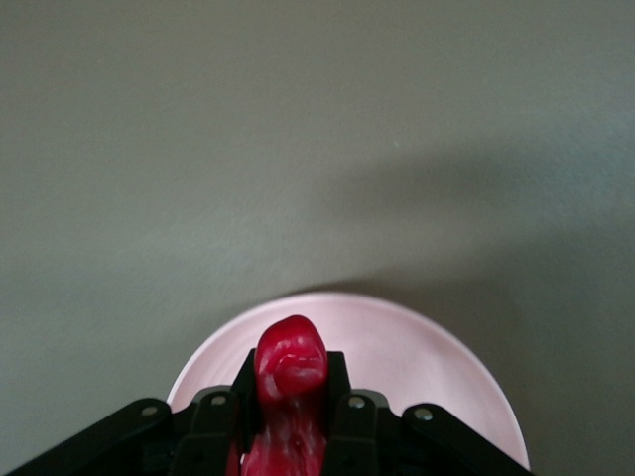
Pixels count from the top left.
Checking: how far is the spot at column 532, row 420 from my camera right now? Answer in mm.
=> Its depth is about 216 millimeters.
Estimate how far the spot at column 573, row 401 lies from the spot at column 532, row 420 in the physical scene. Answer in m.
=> They're about 0.025 meters apart.
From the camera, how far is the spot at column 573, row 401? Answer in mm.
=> Looks like 212 millimeters.
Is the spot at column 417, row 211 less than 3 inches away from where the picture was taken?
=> no
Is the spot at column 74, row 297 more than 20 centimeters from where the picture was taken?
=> yes
